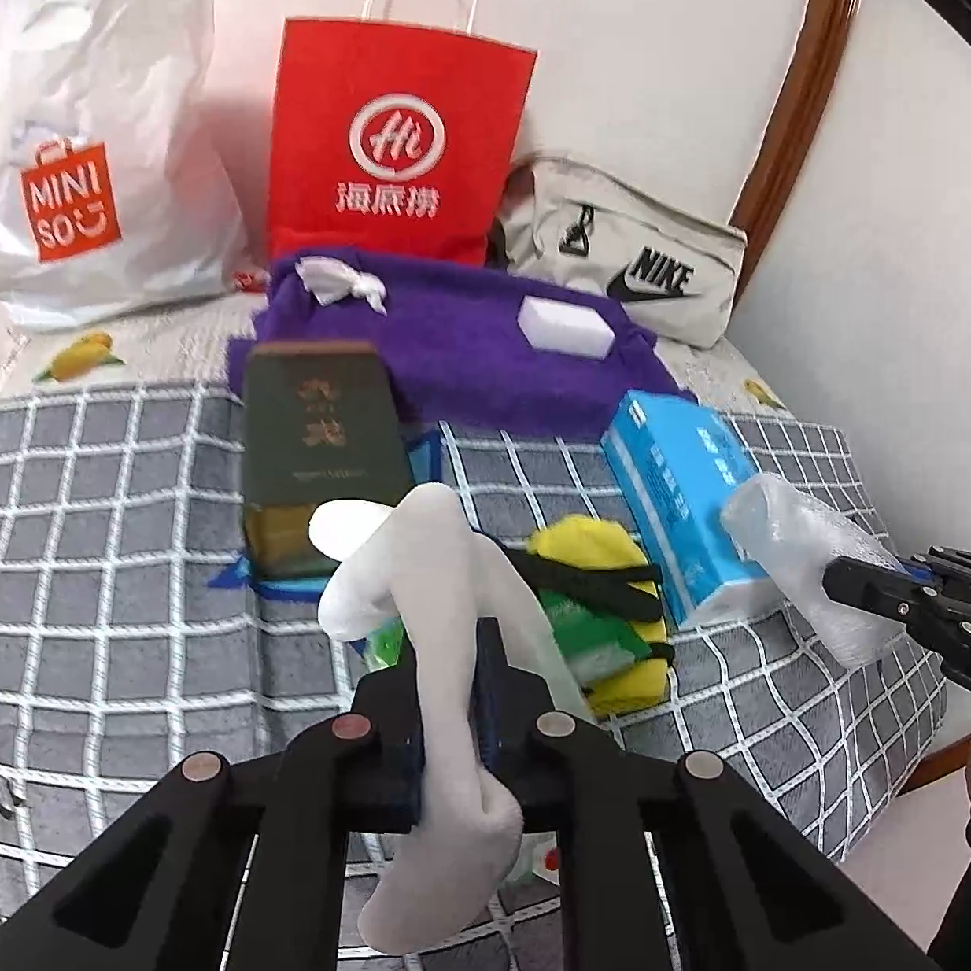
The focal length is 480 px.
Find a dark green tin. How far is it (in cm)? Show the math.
Pixel: (315, 442)
Edges: (241, 463), (409, 463)
Span in the image = 409 - 241 = 168 px
Physical span ≈ 7.6 cm
Distance from the camera = focal length × physical span / span in the image = 480 × 7.6 / 168 = 21.7 cm
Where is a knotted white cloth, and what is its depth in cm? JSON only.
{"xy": [343, 280], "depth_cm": 38.5}
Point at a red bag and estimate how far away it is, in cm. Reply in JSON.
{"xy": [390, 144], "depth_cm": 34.3}
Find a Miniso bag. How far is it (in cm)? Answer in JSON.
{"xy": [94, 191], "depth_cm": 22.4}
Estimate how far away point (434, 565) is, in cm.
11.0
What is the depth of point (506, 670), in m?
0.097
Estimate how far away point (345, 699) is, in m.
0.202
